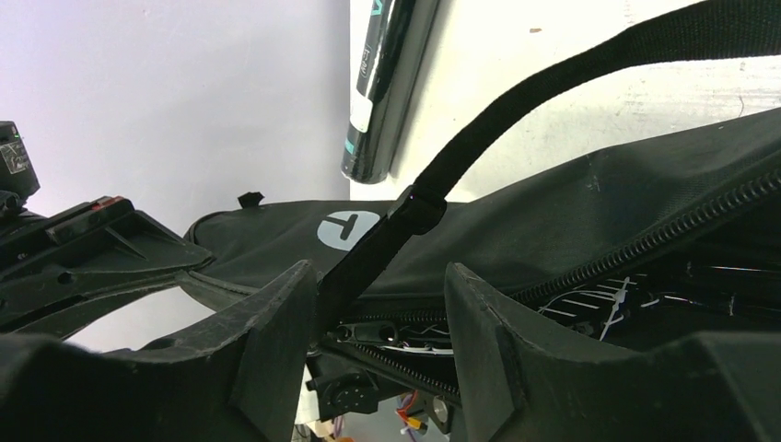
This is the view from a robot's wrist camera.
Input: Give the horizontal offset in the image from the fingertips to the plastic buckle near 415,212. Tell me briefly.
Output: Around 1.3 centimeters to the right.
Input: How far away along the pointing direction is the plastic buckle near 415,212 from the gripper fingertips? Tell me briefly.
Output: Around 1.3 centimeters to go.
